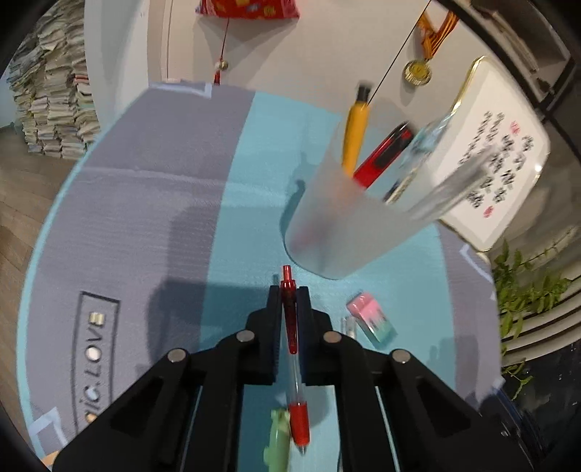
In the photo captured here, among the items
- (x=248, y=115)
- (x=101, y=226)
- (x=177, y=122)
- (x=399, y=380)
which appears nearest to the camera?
(x=399, y=380)

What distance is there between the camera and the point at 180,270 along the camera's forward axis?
141 mm

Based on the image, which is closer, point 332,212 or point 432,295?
point 332,212

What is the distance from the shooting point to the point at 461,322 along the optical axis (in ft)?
0.628

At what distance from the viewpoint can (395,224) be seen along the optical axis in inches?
3.88

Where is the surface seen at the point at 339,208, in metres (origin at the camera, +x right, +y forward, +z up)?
(0.023, 0.106, 0.014)

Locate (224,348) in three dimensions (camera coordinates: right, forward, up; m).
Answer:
(-0.025, 0.072, -0.041)

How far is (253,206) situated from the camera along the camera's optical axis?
0.182 m

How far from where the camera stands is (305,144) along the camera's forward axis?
9.44 inches

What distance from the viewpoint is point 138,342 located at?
109 millimetres

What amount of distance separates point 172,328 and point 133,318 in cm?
3.0

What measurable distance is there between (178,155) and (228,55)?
38.4cm

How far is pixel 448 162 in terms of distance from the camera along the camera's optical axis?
8.43 inches

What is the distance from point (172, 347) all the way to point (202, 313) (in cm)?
3.2

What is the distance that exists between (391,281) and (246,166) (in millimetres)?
173

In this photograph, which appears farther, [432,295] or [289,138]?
[289,138]

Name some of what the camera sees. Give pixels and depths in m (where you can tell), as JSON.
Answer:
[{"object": "red-black pen", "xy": [381, 155], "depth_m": 0.125}, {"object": "red pen", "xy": [291, 319]}, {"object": "yellow pen", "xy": [356, 135], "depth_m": 0.111}, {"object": "frosted pen cup", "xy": [338, 232], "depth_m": 0.117}]

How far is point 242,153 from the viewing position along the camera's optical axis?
206 millimetres
